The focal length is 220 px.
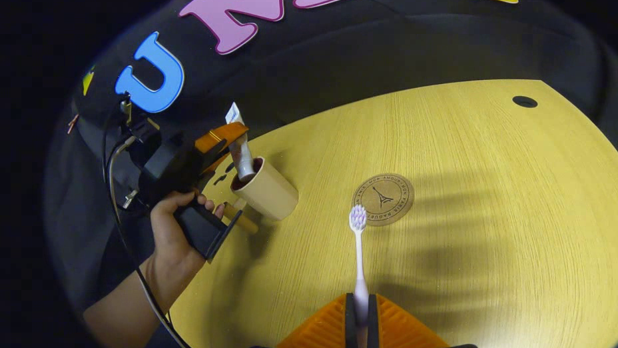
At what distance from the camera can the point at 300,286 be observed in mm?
252

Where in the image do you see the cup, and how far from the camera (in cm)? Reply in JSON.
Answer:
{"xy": [266, 190], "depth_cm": 33.6}

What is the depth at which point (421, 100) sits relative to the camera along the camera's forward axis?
41.0 centimetres

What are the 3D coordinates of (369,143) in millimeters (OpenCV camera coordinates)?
(111, -66, 387)

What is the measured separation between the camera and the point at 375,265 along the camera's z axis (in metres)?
0.216

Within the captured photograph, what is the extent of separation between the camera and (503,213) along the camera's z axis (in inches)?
6.46

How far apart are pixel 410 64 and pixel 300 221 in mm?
443

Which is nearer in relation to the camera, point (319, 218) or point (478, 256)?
point (478, 256)

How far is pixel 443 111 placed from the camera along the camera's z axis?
0.347 m

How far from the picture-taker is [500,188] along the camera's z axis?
0.610ft

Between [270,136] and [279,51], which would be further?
[270,136]

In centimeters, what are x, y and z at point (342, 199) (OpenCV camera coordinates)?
(5.1, 4.4, 32.3)

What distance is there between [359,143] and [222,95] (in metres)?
0.424

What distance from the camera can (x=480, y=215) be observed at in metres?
0.182

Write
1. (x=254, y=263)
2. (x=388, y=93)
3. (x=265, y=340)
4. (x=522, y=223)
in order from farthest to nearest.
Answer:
(x=388, y=93) → (x=254, y=263) → (x=265, y=340) → (x=522, y=223)

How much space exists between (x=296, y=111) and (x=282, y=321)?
56.6 centimetres

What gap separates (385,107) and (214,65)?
44.9 cm

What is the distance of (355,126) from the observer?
460 millimetres
